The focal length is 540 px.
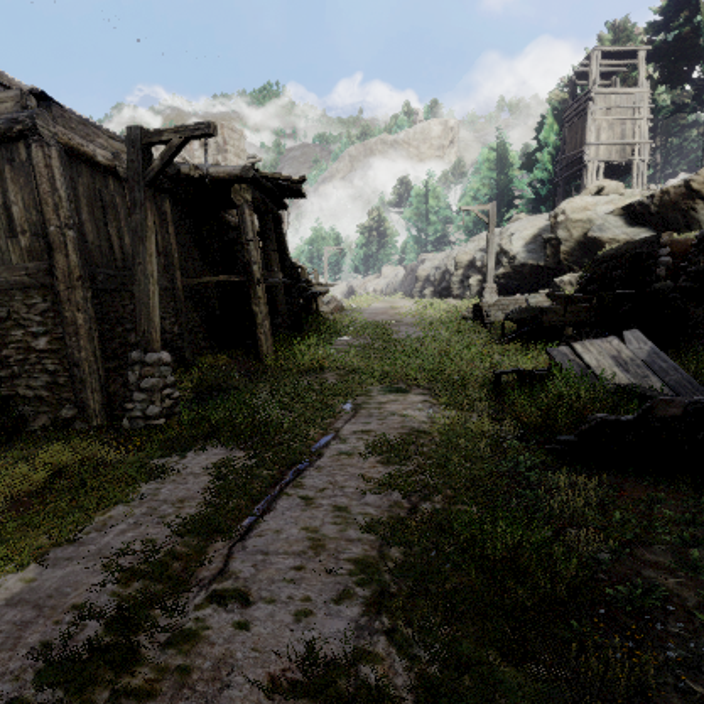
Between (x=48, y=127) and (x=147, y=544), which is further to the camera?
(x=48, y=127)

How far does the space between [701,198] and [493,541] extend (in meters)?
23.7

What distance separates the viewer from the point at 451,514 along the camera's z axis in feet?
16.6

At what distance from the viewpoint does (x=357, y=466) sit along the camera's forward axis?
21.0 feet

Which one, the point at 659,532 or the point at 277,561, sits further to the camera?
the point at 659,532

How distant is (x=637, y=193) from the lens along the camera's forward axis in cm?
2742

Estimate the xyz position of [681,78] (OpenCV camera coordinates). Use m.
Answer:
(19.62, -16.34, 37.47)

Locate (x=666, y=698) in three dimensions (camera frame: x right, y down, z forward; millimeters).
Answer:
(1773, 1991, 3163)

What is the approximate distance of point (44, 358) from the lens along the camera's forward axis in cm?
888

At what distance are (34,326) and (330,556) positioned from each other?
24.1 feet

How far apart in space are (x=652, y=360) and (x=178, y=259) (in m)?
10.8

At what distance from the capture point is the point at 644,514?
17.4ft

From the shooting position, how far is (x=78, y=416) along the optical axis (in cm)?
880

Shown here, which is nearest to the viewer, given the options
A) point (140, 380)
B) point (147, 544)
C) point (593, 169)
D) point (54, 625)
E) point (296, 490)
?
point (54, 625)

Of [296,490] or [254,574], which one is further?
[296,490]

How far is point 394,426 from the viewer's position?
26.2ft

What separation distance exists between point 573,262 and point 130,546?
26.4 meters

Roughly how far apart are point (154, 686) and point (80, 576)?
1503 mm

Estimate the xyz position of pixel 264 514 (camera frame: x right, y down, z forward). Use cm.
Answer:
(-88, 160, 512)

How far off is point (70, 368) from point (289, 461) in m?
4.80

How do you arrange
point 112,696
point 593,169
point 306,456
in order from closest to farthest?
point 112,696 < point 306,456 < point 593,169

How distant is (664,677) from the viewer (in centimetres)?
332

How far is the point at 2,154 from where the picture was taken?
349 inches
